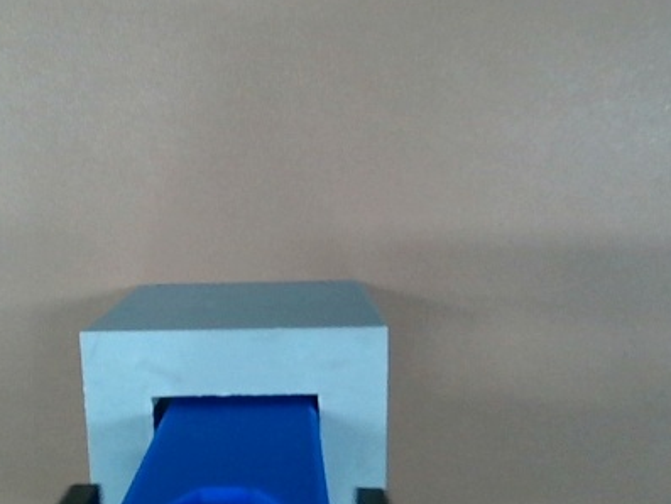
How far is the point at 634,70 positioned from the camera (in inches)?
10.56

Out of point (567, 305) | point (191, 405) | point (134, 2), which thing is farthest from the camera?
point (567, 305)

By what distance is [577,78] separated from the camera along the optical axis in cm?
26.6

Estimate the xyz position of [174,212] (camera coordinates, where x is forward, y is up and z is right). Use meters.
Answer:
(0.256, 0.016, -0.064)

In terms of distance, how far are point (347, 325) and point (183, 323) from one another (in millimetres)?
49

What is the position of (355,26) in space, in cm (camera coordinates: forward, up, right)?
(25.5, 8.6, 0.7)

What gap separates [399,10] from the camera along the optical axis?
0.256 metres

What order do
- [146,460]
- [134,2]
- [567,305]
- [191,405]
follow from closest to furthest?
[146,460]
[191,405]
[134,2]
[567,305]

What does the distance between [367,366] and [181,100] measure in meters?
0.130

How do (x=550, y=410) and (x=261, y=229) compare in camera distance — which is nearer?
(x=261, y=229)

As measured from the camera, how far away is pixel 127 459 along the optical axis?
18.4 centimetres

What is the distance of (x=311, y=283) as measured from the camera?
0.856 feet

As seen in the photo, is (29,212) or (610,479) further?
(610,479)

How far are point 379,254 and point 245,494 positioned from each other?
146mm

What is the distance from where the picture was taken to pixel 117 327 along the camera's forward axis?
7.39 inches

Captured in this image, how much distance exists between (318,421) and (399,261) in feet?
0.328

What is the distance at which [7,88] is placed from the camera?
9.61 inches

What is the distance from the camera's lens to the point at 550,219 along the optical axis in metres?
0.272

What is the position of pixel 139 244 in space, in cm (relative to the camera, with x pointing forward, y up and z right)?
(25.7, 0.3, -7.9)

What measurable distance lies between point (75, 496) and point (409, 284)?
0.546 feet

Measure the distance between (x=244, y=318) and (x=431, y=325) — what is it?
10.1 cm

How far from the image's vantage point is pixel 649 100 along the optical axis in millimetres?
270

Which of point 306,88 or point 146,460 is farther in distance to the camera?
point 306,88
